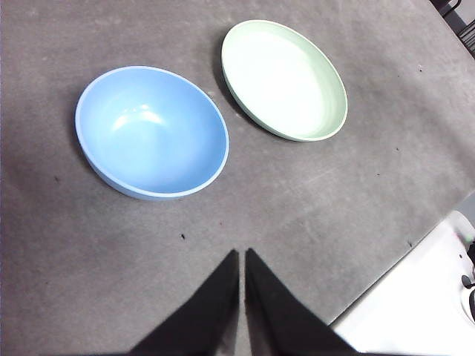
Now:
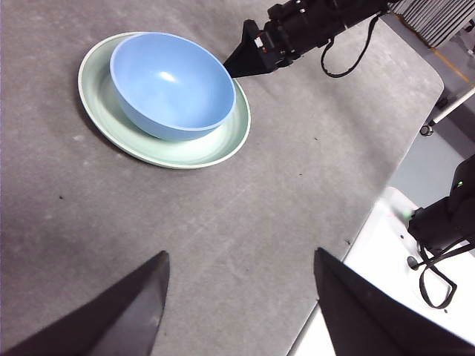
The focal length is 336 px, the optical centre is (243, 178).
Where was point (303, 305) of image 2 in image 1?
[361, 280]
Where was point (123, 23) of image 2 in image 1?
[256, 13]
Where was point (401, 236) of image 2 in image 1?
[460, 256]
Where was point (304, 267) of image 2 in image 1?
[368, 250]
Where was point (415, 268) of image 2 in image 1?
[469, 287]
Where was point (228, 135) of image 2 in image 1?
[323, 122]
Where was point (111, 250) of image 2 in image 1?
[221, 183]
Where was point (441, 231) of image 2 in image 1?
out of view
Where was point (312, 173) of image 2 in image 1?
[389, 177]
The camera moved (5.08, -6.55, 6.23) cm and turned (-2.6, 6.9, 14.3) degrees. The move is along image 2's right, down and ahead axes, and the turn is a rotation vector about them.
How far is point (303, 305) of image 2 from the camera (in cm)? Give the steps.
Match in image 1: (361, 280)
Lens distortion: small
Corrected for the turn = (361, 280) rotated by (2.6, -6.9, -14.3) degrees = (335, 235)
Shift in y = 235 - 305 = -70 px
Pixels from centre = 235 - 178 = 57 px
Depth = (focal length * move down - pixels from centre * move ahead) / shift = (336 * (-6.55) - 57 * 6.23) / (-70) = (-2200.8 - 355.11) / (-70) = -2555.91 / (-70) = 36.5 cm
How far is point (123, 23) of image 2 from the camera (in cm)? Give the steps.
Match in image 1: (256, 13)
Lens distortion: small
Corrected for the turn = (256, 13) rotated by (2.6, -6.9, -14.3) degrees = (171, -1)
Shift in x = 171 - 123 = 48 px
Pixels from centre = 171 - 243 = -72 px
Depth = (focal length * move right - pixels from centre * move ahead) / shift = (336 * 5.08 - (-72) * 6.23) / 48 = (1706.88 - (-448.56)) / 48 = 2155.44 / 48 = 44.9 cm
